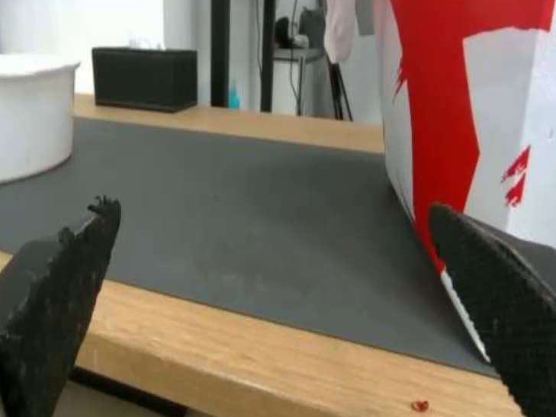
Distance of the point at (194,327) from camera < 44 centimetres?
yes
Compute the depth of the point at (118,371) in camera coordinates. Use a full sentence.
Relative to the camera, the point at (118,371) sits at a depth of 23.6 centimetres.
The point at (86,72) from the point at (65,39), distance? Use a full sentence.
The distance from the point at (86,72) to the point at (65,39) is 8.7 centimetres.
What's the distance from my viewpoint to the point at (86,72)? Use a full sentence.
The distance between the camera and the point at (86,72) comes out to 95.1 centimetres.
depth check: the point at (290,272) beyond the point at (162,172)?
no
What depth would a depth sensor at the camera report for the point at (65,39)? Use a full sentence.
Along the camera's viewing axis, the point at (65,39) is 94.4 centimetres out.
